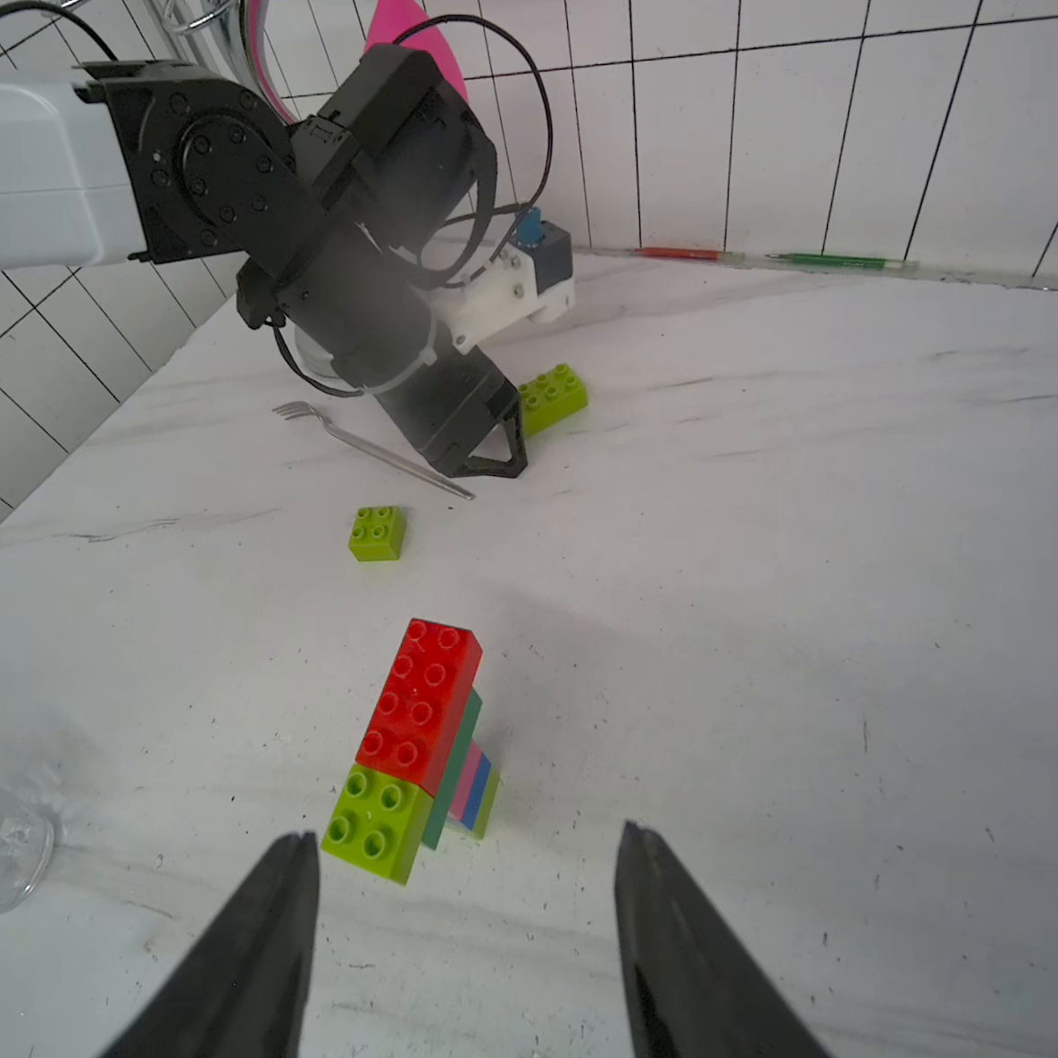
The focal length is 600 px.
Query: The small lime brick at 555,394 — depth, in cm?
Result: 44.3 centimetres
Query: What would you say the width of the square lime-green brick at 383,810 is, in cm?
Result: 3.5 centimetres
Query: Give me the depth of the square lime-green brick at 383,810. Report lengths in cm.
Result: 22.7 centimetres
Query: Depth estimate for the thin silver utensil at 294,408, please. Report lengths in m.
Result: 0.556 metres
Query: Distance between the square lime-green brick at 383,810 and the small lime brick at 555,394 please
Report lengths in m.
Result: 0.304 metres
